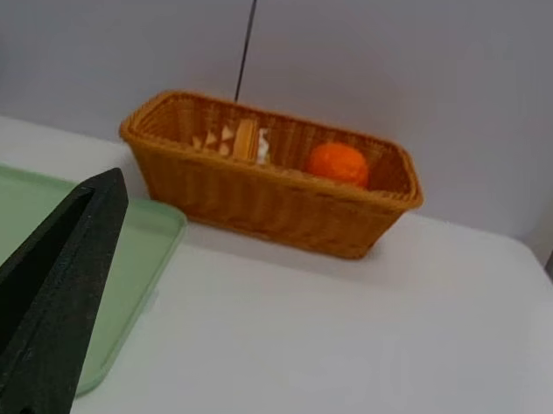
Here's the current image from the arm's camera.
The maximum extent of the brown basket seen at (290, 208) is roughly 25.9 cm.
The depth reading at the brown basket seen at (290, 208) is 53.7 cm.
